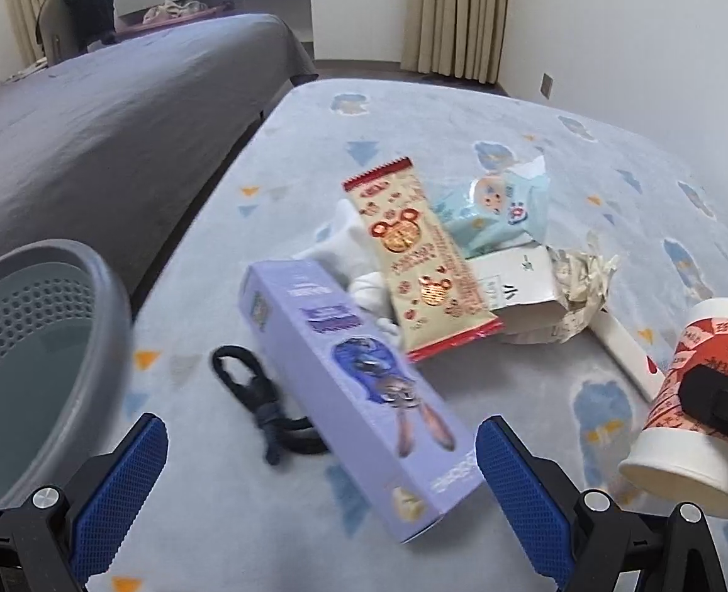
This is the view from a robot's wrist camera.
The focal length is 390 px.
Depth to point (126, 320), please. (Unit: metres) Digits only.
0.212

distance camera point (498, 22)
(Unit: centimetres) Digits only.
159.2

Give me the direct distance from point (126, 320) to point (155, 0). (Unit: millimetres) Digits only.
2809

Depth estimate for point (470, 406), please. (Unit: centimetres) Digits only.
19.6

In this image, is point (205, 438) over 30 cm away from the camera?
no

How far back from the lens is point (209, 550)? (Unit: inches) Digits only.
5.4

